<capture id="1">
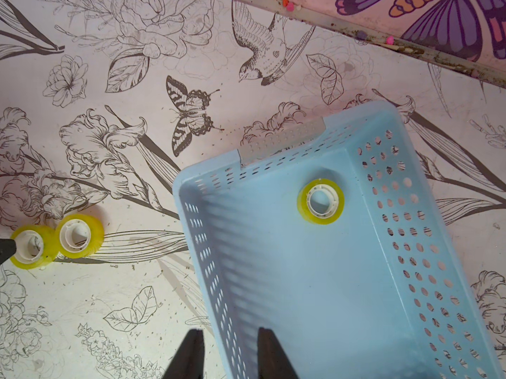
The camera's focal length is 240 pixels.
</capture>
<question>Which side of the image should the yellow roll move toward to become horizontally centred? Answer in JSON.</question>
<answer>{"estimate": "right"}</answer>
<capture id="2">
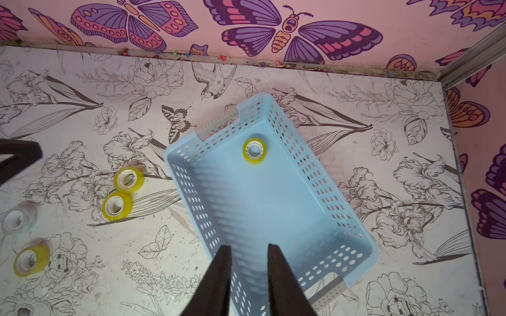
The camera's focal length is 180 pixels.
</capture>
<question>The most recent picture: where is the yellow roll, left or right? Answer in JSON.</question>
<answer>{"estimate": "left"}</answer>
